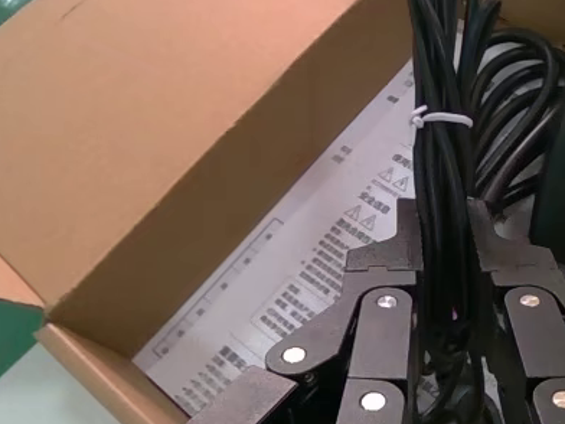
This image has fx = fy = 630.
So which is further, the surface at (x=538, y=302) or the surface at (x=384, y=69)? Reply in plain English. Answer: The surface at (x=384, y=69) sits farther back.
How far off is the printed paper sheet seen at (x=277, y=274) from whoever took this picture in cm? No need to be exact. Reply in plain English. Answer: The depth is 27 centimeters.
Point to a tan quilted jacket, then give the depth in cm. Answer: I can't answer that: there isn't a tan quilted jacket in the photo.
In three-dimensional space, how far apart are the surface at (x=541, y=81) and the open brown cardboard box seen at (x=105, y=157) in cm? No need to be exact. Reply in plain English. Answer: That's roughly 19 centimeters.
